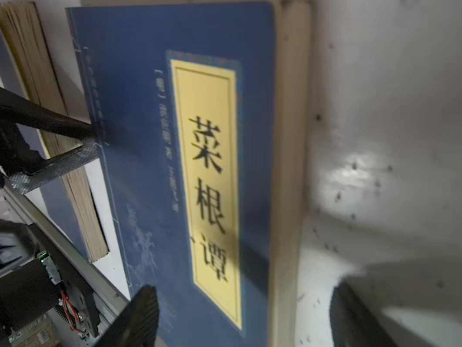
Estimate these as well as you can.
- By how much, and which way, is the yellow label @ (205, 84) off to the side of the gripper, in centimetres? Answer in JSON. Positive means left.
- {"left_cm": 1.1}
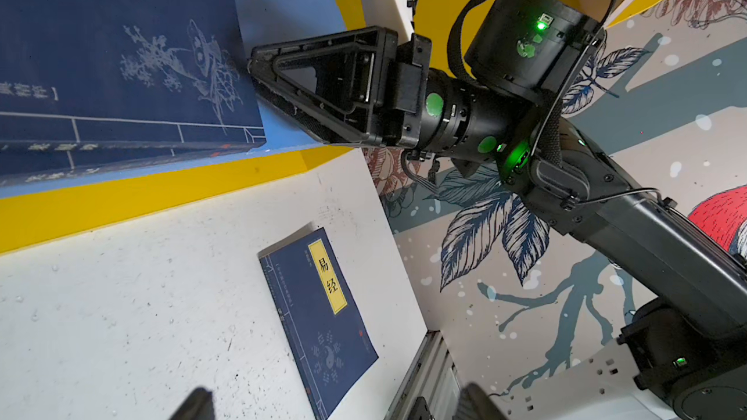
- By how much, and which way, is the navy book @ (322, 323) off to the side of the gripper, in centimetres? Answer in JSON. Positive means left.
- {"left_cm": 1.0}
